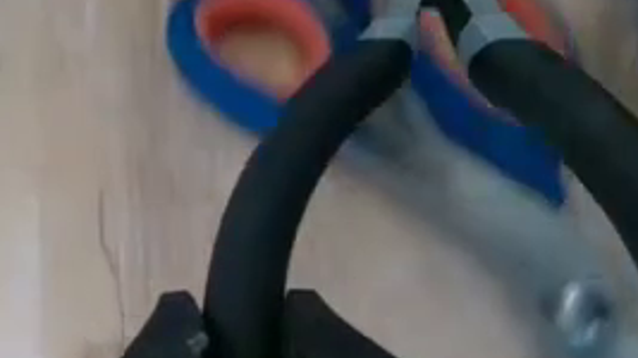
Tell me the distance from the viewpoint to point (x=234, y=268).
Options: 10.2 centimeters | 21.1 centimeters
10.2 centimeters
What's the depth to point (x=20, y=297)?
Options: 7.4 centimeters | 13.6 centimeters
13.6 centimeters
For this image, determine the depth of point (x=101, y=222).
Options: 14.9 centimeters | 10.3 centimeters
14.9 centimeters
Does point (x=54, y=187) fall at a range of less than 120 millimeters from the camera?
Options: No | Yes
No
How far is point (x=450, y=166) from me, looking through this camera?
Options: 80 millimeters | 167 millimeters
167 millimeters
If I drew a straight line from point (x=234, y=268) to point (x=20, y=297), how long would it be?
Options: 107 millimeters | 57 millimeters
57 millimeters
